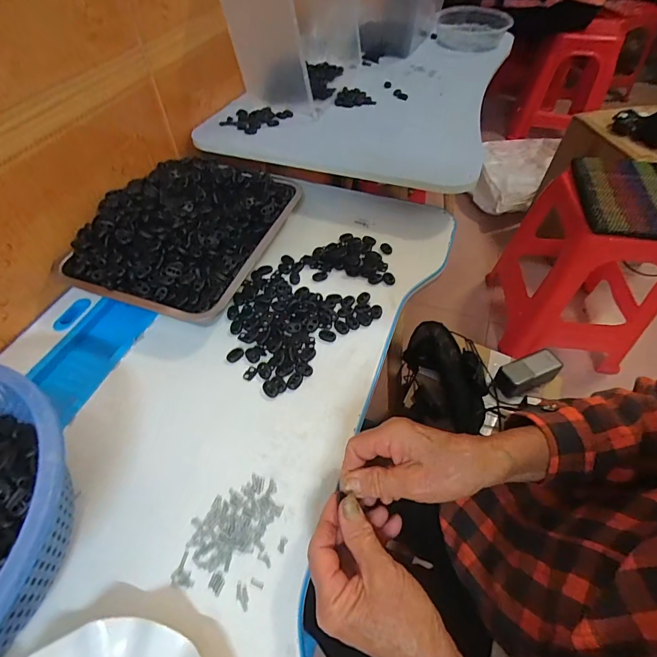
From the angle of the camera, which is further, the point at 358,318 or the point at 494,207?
the point at 494,207

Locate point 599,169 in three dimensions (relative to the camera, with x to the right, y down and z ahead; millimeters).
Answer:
(734, -429, 1050)

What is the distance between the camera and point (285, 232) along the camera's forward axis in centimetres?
60.5

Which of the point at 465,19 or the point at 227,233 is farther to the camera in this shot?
the point at 465,19

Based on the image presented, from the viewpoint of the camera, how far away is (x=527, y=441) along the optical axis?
1.036 ft

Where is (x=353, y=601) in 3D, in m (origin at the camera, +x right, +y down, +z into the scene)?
(0.018, 0.189, 0.269)

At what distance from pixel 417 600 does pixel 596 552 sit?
0.15 metres

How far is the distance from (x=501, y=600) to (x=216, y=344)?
392 millimetres

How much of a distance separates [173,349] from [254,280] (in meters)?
0.14

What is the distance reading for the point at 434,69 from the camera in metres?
0.89

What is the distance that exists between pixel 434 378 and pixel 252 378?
530mm

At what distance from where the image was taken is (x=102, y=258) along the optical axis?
0.49 m

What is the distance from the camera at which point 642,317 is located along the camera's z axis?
1.08 metres

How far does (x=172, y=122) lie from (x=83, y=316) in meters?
0.35

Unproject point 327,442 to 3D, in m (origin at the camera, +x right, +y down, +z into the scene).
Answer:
(-0.001, 0.117, 0.397)

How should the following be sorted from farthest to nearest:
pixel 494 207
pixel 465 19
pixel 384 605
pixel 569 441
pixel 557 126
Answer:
1. pixel 557 126
2. pixel 494 207
3. pixel 465 19
4. pixel 569 441
5. pixel 384 605

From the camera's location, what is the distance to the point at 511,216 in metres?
1.74

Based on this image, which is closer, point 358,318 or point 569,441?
point 569,441

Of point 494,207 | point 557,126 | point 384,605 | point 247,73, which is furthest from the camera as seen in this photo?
point 557,126

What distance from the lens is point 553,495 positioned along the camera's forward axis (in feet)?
1.28

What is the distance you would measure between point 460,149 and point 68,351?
1151mm

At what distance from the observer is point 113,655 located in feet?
0.95

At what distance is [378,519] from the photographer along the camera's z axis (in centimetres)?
31.8
